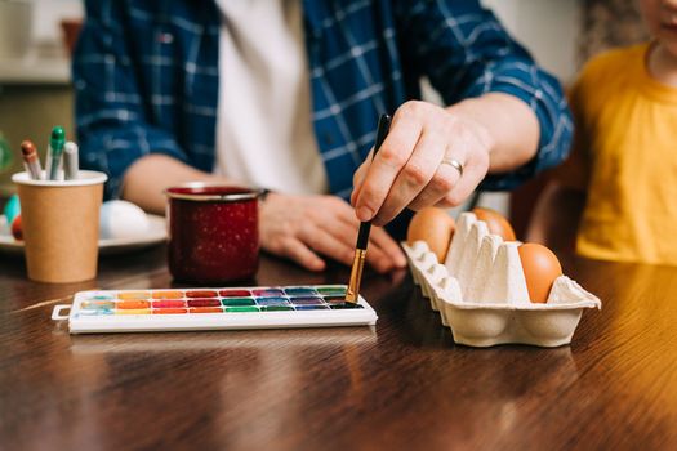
Do you know how wide the red ceramic mug @ 213,232 is? A rough figure will do. Answer: 0.08 m
How broad is the paintbrush @ 365,226? A rough figure will do. Answer: 0.01 m
What gripper opening do I need for the paper cup @ 61,226? A rough figure will do. Answer: 0.07 m
What's the minimum gripper opening that fits around the cardboard egg carton @ 494,290? A rough figure will do. Answer: 0.09 m
